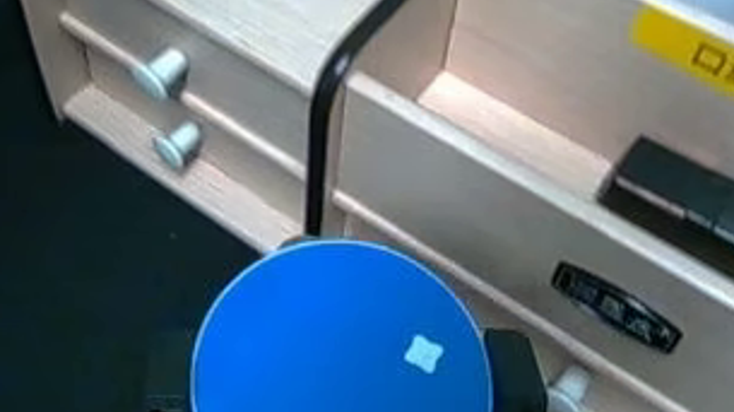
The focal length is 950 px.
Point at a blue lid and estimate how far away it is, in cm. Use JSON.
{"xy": [340, 393], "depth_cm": 14.7}
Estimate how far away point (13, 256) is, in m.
0.30
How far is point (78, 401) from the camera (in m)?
0.27
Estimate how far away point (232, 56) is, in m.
0.26
